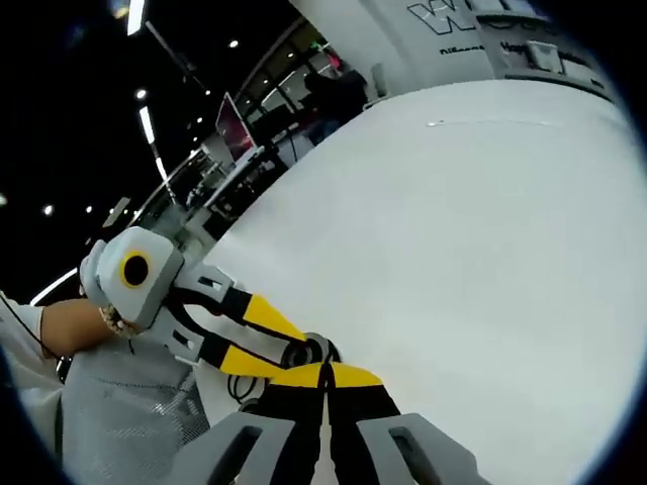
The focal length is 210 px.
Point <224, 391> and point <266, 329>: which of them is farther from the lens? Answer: Point <224, 391>
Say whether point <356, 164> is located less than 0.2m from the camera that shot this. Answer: No
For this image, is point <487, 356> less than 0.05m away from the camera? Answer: No
